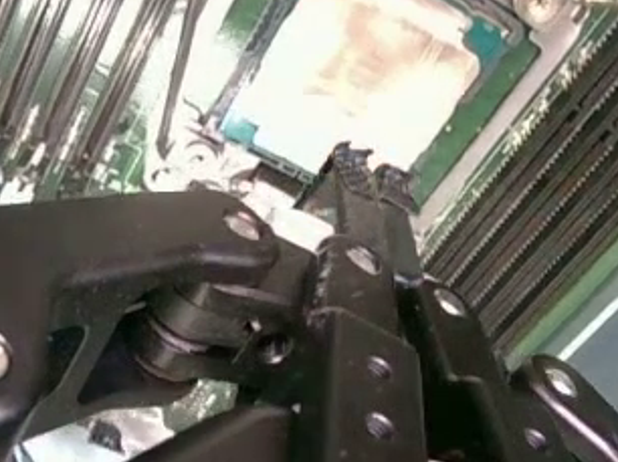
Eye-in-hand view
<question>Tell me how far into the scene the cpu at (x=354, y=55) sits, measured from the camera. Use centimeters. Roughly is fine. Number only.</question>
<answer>18</answer>
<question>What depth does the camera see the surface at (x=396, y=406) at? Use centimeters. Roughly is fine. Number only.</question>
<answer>9</answer>
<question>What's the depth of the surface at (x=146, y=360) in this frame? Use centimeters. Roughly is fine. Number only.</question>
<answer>11</answer>
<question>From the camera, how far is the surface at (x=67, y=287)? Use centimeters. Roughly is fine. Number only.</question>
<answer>8</answer>
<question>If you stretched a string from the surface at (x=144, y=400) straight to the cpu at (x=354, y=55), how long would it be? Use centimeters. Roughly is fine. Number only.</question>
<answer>10</answer>
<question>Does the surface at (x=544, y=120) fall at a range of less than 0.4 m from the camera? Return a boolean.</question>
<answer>True</answer>
